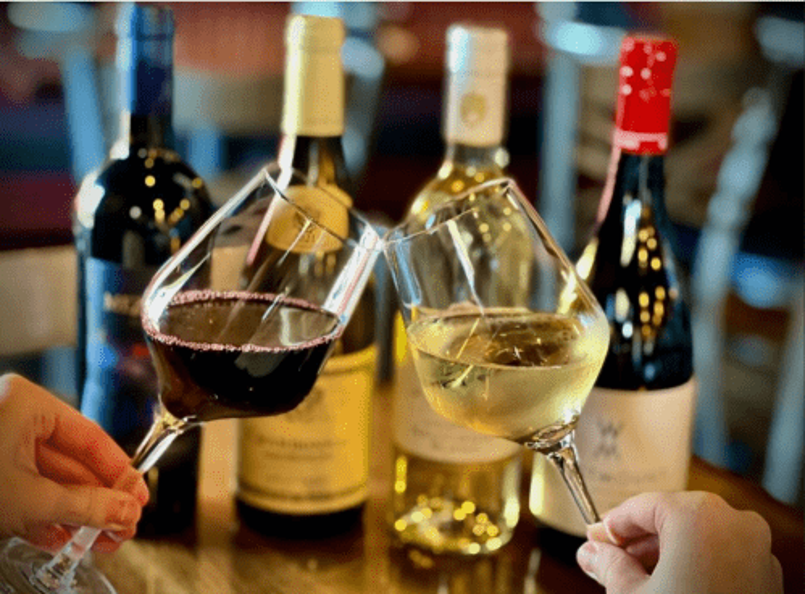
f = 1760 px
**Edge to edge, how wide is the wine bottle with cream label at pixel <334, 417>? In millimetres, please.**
About 75 mm.

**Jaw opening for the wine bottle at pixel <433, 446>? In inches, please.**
About 2.8 in.

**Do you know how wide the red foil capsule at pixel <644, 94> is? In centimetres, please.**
About 2.8 cm.

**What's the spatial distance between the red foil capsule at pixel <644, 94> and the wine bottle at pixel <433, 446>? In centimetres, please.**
About 23.2 cm.

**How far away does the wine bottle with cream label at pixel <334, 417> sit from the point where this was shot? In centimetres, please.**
About 99.6 cm.

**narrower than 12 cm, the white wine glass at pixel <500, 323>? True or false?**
True.

